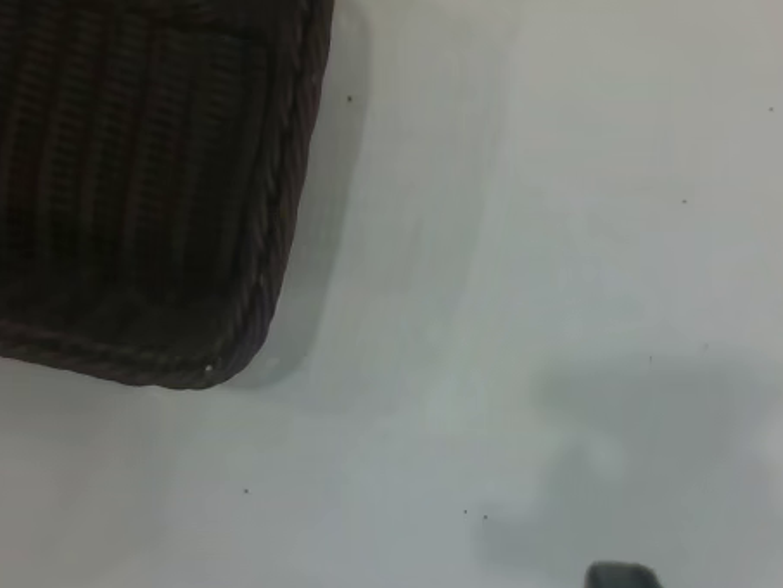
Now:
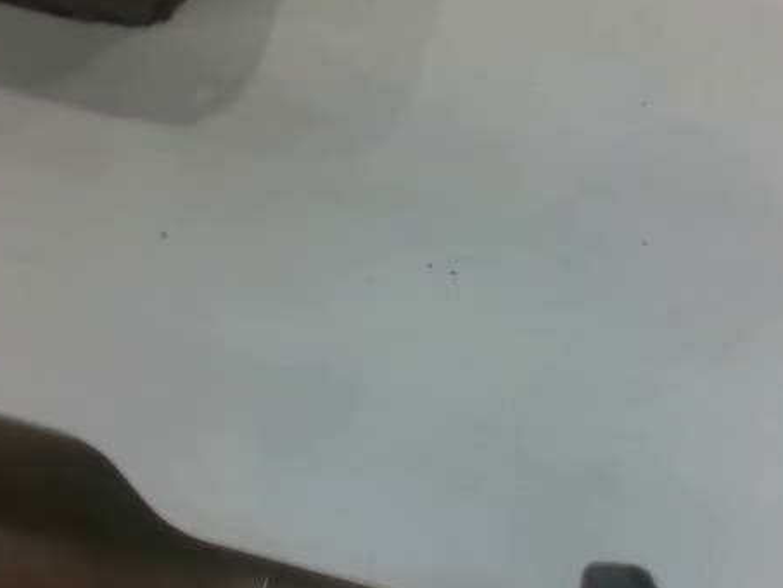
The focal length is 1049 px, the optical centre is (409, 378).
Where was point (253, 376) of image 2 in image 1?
out of view
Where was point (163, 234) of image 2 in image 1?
[248, 492]
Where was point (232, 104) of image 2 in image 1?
[297, 374]
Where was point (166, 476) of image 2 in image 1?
out of view
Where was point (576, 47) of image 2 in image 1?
[593, 309]
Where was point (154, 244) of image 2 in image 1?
[241, 502]
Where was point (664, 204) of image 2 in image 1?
[670, 456]
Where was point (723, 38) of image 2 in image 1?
[726, 296]
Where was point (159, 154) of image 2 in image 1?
[240, 422]
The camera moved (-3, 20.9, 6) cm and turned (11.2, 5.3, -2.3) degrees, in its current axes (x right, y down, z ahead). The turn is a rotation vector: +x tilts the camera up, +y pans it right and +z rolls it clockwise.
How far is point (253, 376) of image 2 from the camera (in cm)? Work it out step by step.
Same point in image 1: out of view, so can't triangulate
Depth by eye: about 41.6 cm
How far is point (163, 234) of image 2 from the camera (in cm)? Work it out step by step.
Same point in image 1: (248, 492)
Lens distortion: small
Without the rotation = (248, 492) rotated by (-11.2, -5.3, 2.3) degrees = (129, 702)
Disparity in y = 702 - 234 = 468 px
Pixels from centre = 702 - 378 = 324 px
Depth = (focal length * move down - pixels from centre * move ahead) / disparity = (1049 * 20.9 - 324 * 6) / 468 = (21924.1 - 1944) / 468 = 19980.1 / 468 = 42.7 cm
